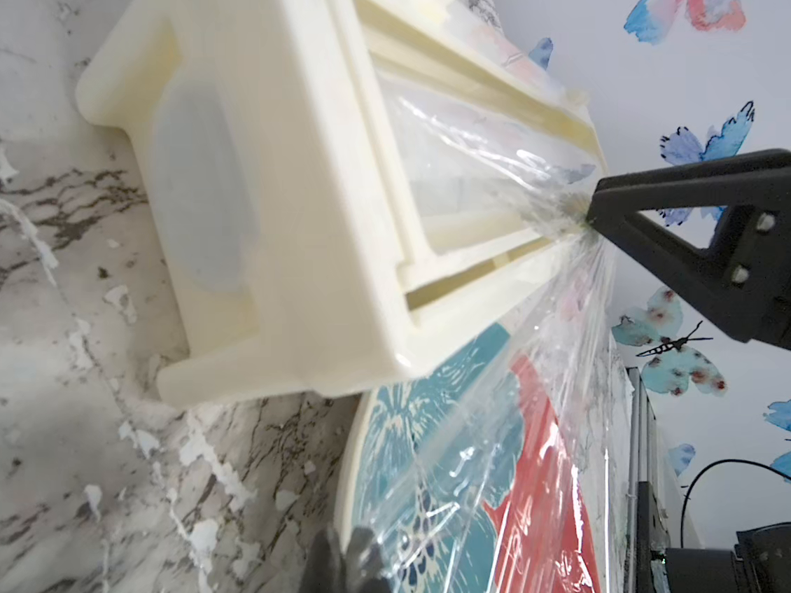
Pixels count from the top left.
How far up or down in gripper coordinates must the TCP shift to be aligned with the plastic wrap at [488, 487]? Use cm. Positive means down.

8.5

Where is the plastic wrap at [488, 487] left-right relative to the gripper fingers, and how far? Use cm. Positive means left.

-7.0

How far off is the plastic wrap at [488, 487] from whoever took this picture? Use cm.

21.2

